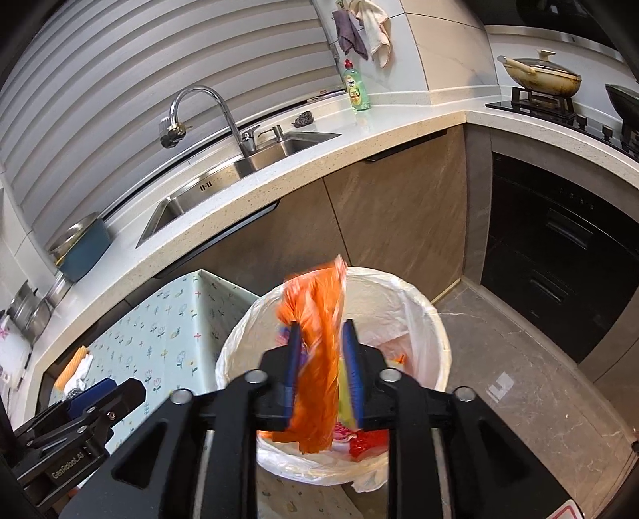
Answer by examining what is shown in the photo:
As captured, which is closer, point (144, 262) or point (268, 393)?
point (268, 393)

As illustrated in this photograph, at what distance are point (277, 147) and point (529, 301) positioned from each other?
110.4cm

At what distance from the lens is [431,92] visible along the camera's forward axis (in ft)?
1.977

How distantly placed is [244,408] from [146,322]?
0.409 metres

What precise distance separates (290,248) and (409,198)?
0.351 meters

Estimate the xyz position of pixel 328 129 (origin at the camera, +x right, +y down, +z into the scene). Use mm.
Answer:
(23, -410, 651)

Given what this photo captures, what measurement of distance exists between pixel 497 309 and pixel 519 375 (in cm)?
32.6

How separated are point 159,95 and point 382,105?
2.934 ft

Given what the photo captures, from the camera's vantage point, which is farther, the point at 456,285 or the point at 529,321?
the point at 456,285

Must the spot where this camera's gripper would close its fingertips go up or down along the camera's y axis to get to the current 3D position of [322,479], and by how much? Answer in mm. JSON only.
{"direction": "down", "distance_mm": 131}

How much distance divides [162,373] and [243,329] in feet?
0.425

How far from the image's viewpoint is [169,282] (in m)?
0.423

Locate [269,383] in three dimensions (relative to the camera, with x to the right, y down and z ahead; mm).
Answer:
(-17, 38, 76)

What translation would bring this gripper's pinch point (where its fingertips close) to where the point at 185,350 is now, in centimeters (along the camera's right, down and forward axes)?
(-17.4, 6.8, 14.1)

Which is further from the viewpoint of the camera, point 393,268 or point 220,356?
point 393,268

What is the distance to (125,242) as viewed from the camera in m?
0.575

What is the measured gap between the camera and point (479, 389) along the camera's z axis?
0.698m

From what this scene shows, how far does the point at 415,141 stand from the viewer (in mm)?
526

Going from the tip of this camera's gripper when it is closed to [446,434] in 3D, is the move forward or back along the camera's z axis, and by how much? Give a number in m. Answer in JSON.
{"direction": "back", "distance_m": 0.070}

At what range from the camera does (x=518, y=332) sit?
2.530ft

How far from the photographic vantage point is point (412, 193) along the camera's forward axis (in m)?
0.620

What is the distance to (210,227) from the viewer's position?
1.396 ft

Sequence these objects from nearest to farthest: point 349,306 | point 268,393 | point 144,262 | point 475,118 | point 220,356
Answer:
point 268,393, point 220,356, point 349,306, point 144,262, point 475,118

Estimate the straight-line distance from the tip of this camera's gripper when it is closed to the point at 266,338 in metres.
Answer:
0.219

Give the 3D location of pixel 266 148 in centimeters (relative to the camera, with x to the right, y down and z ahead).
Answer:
(-19.4, -43.1, 80.0)

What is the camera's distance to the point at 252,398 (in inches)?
2.69

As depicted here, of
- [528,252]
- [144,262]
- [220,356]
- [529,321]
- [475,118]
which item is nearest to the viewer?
[220,356]
